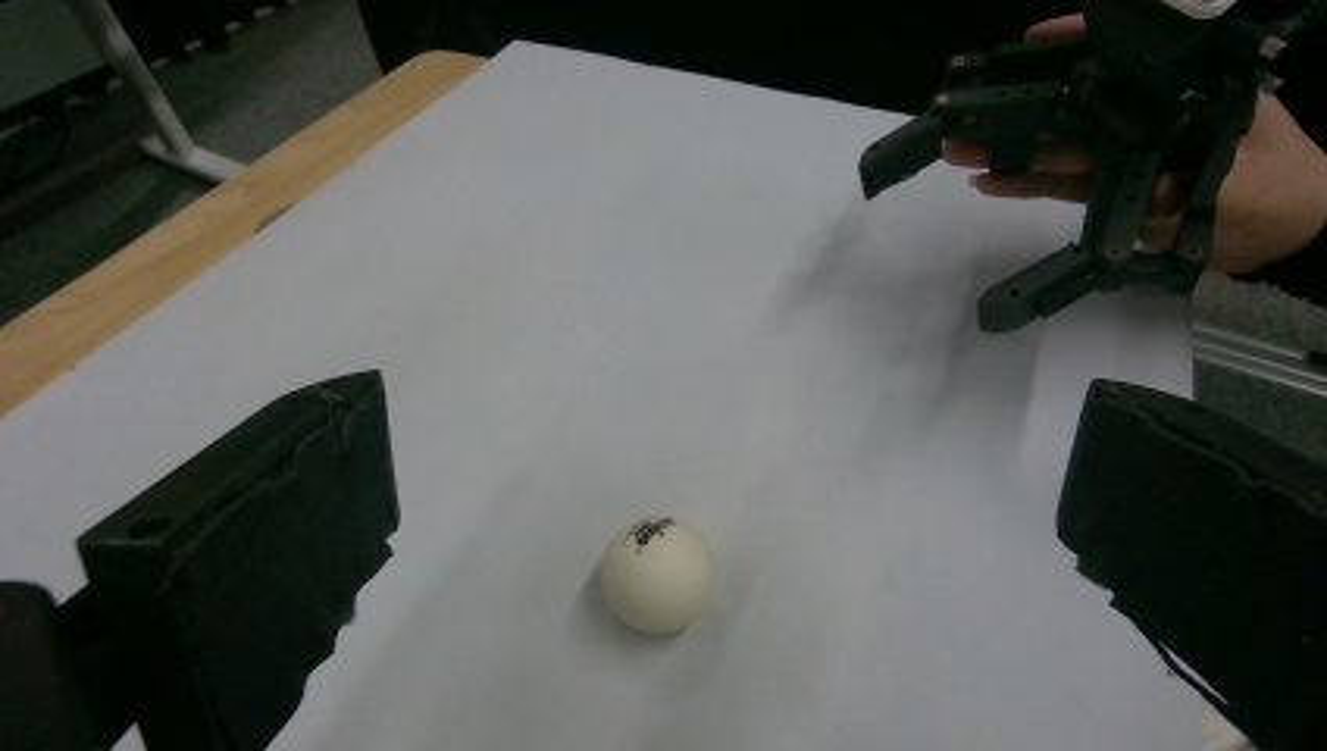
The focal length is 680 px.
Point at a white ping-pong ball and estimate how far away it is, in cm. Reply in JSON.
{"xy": [655, 567], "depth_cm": 22.3}
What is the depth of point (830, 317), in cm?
34.8
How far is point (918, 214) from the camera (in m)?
0.40
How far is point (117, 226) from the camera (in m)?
1.39
